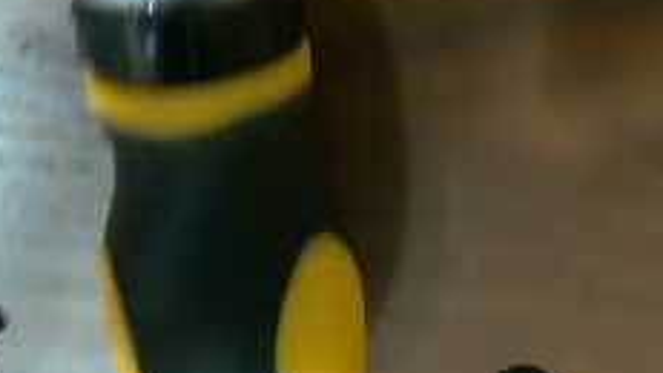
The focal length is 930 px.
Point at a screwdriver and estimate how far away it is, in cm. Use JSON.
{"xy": [233, 294], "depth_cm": 9.9}
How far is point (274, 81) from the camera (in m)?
0.097
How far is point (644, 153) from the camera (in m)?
0.121
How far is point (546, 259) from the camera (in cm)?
12.8
